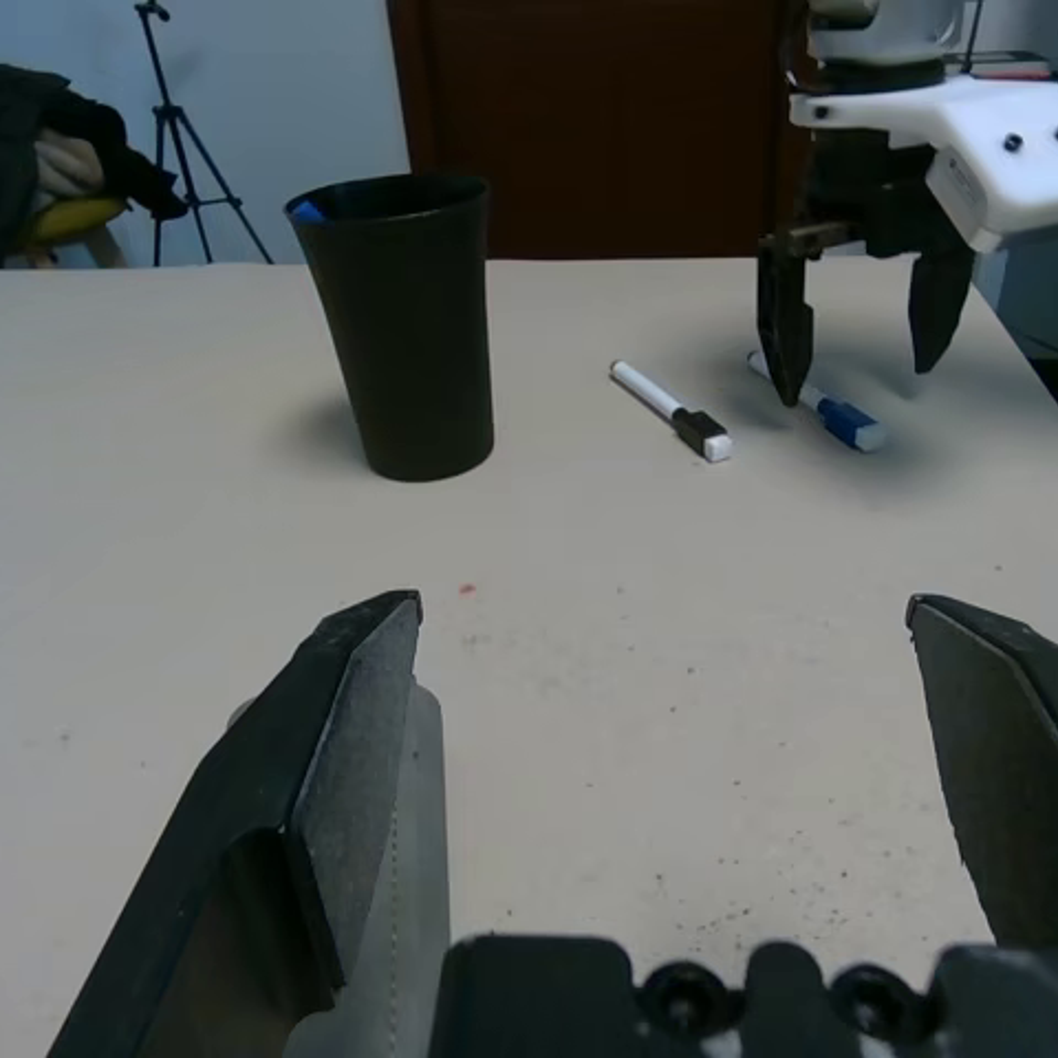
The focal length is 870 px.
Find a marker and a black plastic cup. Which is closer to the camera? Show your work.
Marker: at (697, 428), depth ≈ 38.7 cm
Black plastic cup: at (393, 243), depth ≈ 31.4 cm
Compare the depths: 31.4 < 38.7
Closer to the camera: black plastic cup
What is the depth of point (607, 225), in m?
2.096
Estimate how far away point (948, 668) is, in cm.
10.6
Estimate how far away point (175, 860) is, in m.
0.071
